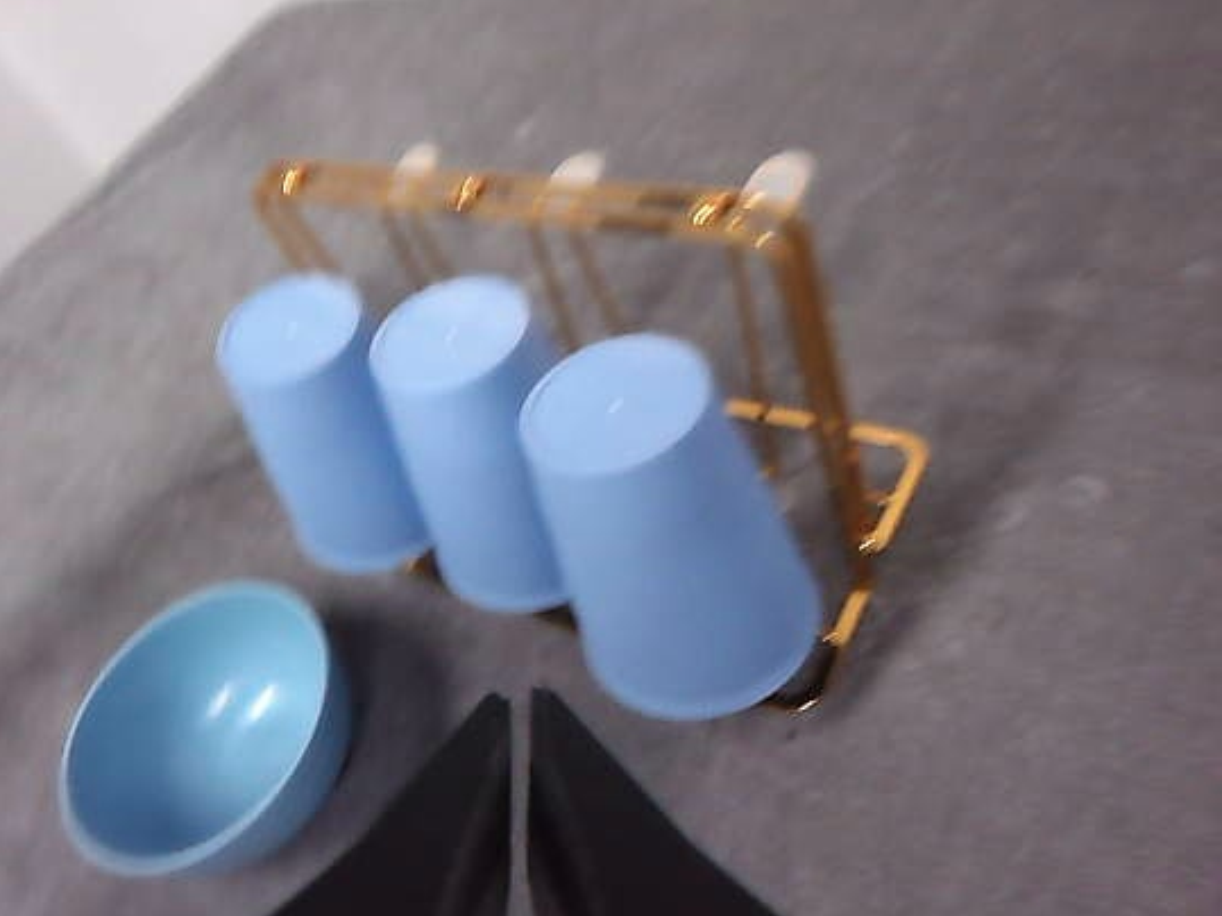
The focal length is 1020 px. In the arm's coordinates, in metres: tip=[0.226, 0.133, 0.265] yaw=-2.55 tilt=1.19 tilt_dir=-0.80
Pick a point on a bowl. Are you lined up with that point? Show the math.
Bowl: at (207, 744)
Spot straight below the gripper: below the picture
Error right in the picture ≈ -0.240 m
Error up in the picture ≈ 0.168 m
Picture right, in the arm's axes = (cos(yaw), sin(yaw)) = (cos(-2.55), sin(-2.55)) = (-0.830, -0.558)
Picture up, in the arm's axes = (-sin(yaw), cos(yaw)) = (0.558, -0.830)
Move = error right × picture right + error up × picture up = -0.240 × (-0.830, -0.558) + 0.168 × (0.558, -0.830) = (0.293, -0.006) m
Target = tip + move = (0.226, 0.133) + (0.293, -0.006) = (0.519, 0.127) m
Length of the move = √(0.293² + (-0.006)²) = 0.293 m
Lined up (within 0.02 m)? 0.293 ≥ 0.02, so no
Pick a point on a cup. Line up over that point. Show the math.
Cup: at (694, 597)
Spot straight below the gripper: below the picture
Error right in the picture ≈ -0.005 m
Error up in the picture ≈ 0.122 m
Picture right, in the arm's axes = (cos(yaw), sin(yaw)) = (cos(-2.55), sin(-2.55)) = (-0.830, -0.558)
Picture up, in the arm's axes = (-sin(yaw), cos(yaw)) = (0.558, -0.830)
Move = error right × picture right + error up × picture up = -0.005 × (-0.830, -0.558) + 0.122 × (0.558, -0.830) = (0.072, -0.098) m
Target = tip + move = (0.226, 0.133) + (0.072, -0.098) = (0.298, 0.035) m
Length of the move = √(0.072² + (-0.098)²) = 0.122 m
Lined up already (within 0.02 m)? 0.122 ≥ 0.02, so no
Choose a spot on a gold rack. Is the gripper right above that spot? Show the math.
Gold rack: at (756, 218)
Spot straight below the gripper: below the picture
Error right in the picture ≈ 0.044 m
Error up in the picture ≈ 0.178 m
Picture right, in the arm's axes = (cos(yaw), sin(yaw)) = (cos(-2.55), sin(-2.55)) = (-0.830, -0.558)
Picture up, in the arm's axes = (-sin(yaw), cos(yaw)) = (0.558, -0.830)
Move = error right × picture right + error up × picture up = 0.044 × (-0.830, -0.558) + 0.178 × (0.558, -0.830) = (0.063, -0.172) m
Target = tip + move = (0.226, 0.133) + (0.063, -0.172) = (0.289, -0.039) m
Length of the move = √(0.063² + (-0.172)²) = 0.183 m
Lined up (within 0.02 m)? 0.183 ≥ 0.02, so no
